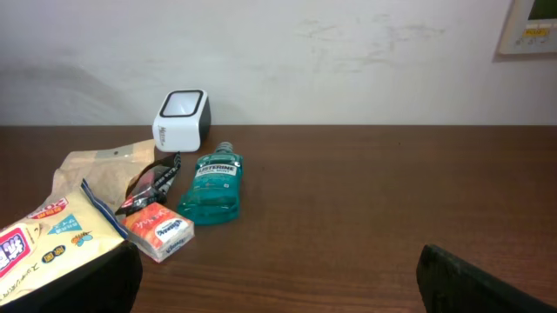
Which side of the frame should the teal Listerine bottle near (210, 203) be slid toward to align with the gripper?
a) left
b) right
b) right

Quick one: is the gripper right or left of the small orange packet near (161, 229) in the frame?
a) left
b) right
b) right

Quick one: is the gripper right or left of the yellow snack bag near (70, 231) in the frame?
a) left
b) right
b) right

